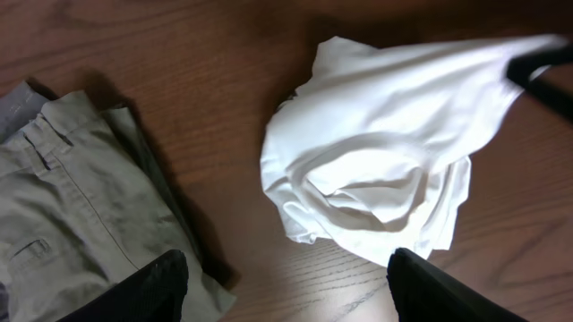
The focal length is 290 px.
viewer distance to the spot at pixel [409, 226] (centimeters): 27
distance from camera to the spot at pixel [389, 230] (centimeters): 27
measured depth of the spot at pixel [425, 290] (centimeters): 7
the spot at pixel [246, 108] z distance from camera (centimeters): 34
the spot at pixel [439, 150] depth from viewpoint (centimeters): 27
